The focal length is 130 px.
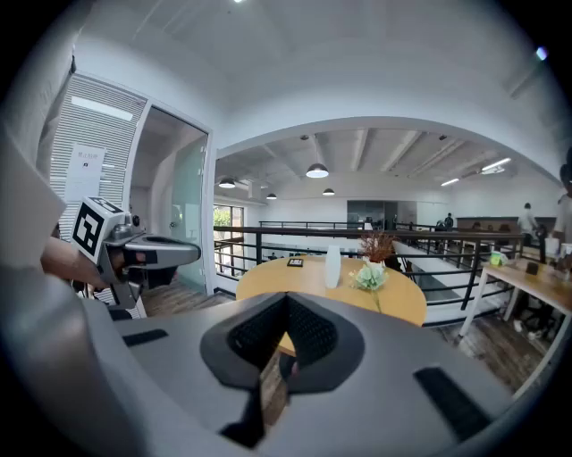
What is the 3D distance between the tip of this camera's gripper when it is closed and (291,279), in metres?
0.641

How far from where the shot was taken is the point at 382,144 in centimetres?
339.9

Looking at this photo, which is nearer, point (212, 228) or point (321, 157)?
point (212, 228)

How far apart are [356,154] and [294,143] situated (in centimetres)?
240.9

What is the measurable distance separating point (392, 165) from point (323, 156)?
2.837 meters

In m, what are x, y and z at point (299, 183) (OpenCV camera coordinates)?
(0.684, -2.256, 6.670)

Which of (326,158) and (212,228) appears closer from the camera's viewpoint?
(212,228)

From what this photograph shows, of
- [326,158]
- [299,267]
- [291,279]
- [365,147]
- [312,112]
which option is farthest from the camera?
[326,158]

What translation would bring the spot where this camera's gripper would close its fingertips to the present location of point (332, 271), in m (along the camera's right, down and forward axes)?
(0.216, 0.152, 0.478)

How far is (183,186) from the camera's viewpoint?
1.713 m

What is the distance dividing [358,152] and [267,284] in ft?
16.937

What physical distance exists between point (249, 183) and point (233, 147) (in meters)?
3.378

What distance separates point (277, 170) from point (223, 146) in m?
4.219

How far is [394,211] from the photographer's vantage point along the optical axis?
544.9 centimetres

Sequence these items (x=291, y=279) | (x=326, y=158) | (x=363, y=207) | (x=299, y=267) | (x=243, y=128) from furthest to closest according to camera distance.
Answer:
(x=363, y=207), (x=326, y=158), (x=243, y=128), (x=299, y=267), (x=291, y=279)

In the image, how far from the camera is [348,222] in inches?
241.14

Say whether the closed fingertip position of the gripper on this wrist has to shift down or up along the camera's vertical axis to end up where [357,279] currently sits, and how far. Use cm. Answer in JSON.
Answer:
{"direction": "down", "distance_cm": 18.5}

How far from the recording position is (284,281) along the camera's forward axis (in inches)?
26.64

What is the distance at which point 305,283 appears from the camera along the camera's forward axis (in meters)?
0.654

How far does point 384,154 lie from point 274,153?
4.055m

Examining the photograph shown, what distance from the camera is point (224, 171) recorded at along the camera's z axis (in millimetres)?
4725

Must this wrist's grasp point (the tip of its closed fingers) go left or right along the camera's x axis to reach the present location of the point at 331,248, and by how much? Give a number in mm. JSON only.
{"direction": "right", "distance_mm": 216}

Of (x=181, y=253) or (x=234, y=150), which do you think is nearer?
(x=181, y=253)

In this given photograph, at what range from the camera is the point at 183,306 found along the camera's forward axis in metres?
1.333

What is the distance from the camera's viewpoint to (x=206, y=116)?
142.8 centimetres

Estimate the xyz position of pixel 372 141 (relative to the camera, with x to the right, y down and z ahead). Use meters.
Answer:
(2.715, -2.728, 3.406)

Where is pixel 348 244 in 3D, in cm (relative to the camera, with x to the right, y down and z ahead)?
(306.9, 83.6, 632.7)
